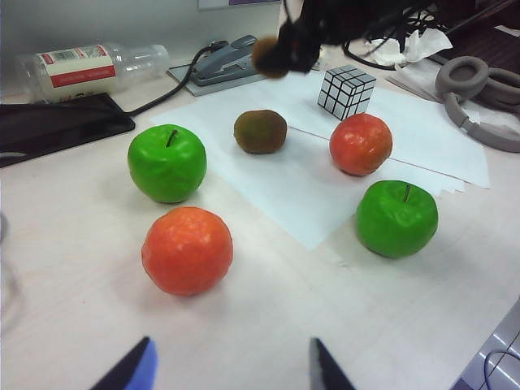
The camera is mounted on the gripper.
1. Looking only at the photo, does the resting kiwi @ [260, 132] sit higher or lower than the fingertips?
The resting kiwi @ [260, 132] is higher in the photo.
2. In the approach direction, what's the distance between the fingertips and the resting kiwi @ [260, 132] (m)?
0.380 m in the pointing direction.
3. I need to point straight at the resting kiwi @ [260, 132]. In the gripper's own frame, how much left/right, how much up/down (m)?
The gripper should go 0.003 m to the left and 0.075 m down.
